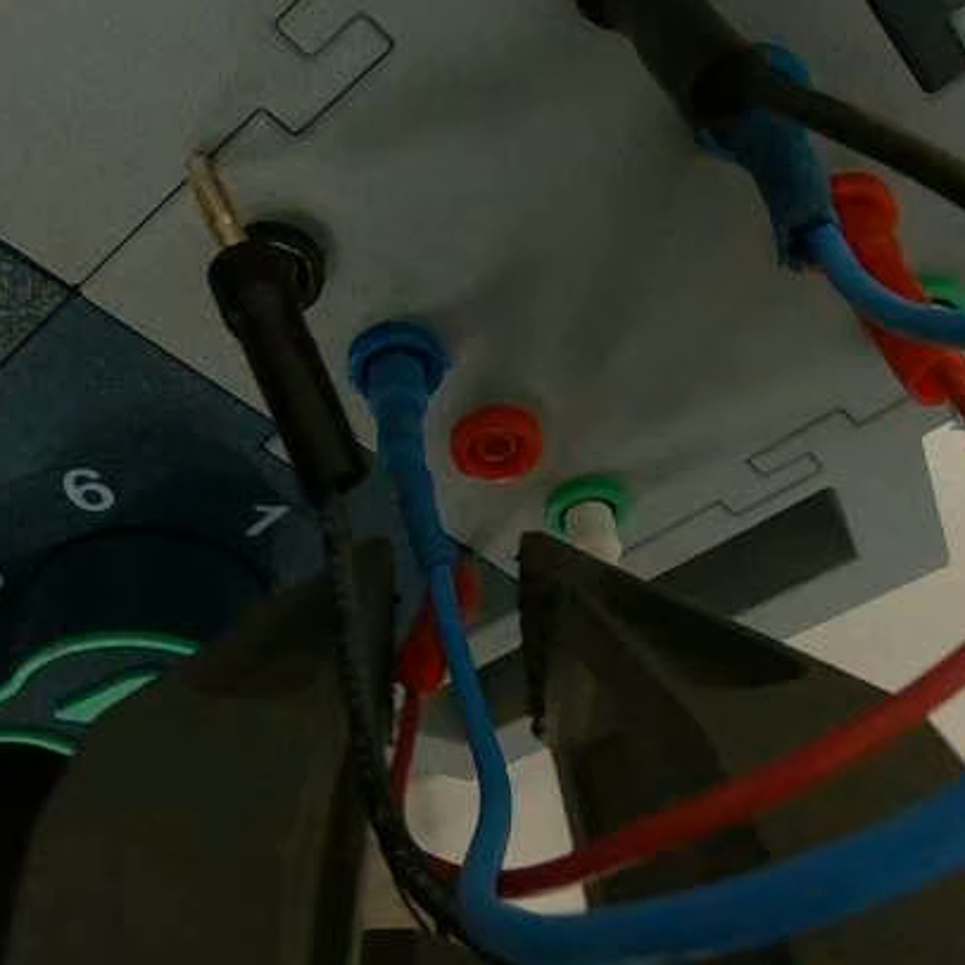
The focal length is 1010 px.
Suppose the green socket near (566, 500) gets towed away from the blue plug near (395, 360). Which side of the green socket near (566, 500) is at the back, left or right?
left
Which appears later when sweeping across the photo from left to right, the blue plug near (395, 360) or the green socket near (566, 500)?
the green socket
